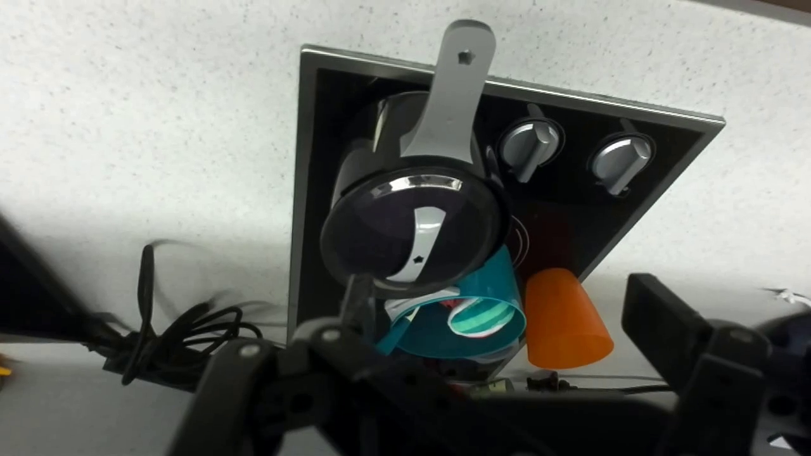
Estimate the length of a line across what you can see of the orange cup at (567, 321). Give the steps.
Real size ~ 9.8 cm
Edge pixels: (560, 268), (573, 368)
Size in pixels = sqrt((573 - 560)**2 + (368 - 268)**2) = 101 px
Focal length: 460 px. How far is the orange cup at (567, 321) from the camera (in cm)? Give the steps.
Distance = focal length * real size / size in pixels = 460 * 9.8 / 101 = 44.6 cm
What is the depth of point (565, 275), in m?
0.460
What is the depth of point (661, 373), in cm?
13.5
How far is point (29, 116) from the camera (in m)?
0.316
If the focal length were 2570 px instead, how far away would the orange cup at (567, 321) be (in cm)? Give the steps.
Distance = focal length * real size / size in pixels = 2570 * 9.8 / 101 = 249.4 cm
